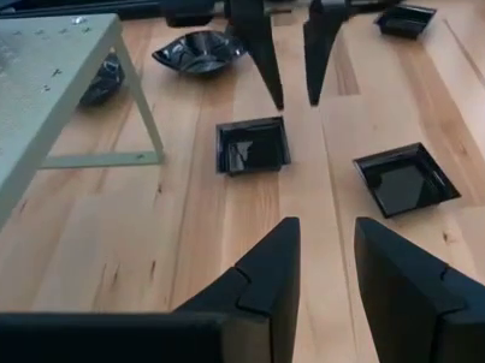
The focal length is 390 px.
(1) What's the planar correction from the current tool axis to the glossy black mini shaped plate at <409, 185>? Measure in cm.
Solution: It's 8.1cm right and 6.2cm down in the gripper's frame.
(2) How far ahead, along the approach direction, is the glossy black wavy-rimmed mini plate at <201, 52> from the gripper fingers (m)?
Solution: 0.367m or so.
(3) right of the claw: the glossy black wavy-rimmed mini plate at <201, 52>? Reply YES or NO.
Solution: NO.
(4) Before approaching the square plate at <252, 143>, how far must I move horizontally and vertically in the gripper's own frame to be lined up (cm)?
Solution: To center the square plate at <252, 143> on the tool axis, the gripper moves 4.9cm left and 4.2cm down.
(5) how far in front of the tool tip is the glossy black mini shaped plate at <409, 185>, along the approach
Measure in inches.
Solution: 7.5in or so.
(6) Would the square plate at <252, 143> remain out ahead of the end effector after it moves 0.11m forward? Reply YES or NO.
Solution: YES.
